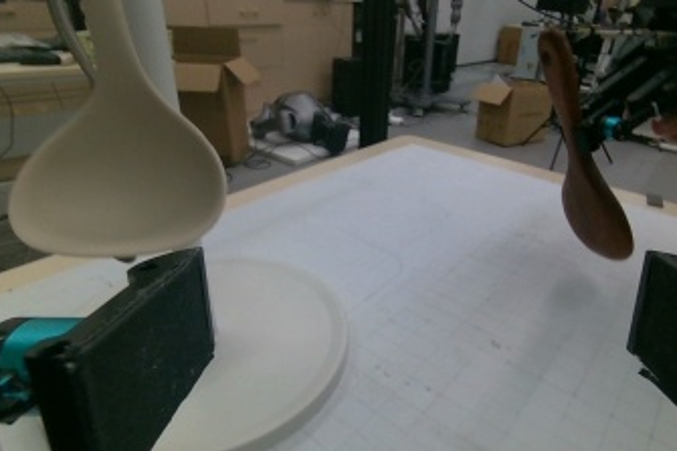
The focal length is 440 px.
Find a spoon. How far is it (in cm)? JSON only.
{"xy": [122, 187], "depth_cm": 19.5}
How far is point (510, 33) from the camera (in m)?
5.26
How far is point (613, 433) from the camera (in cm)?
27.2
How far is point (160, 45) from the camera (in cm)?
22.2
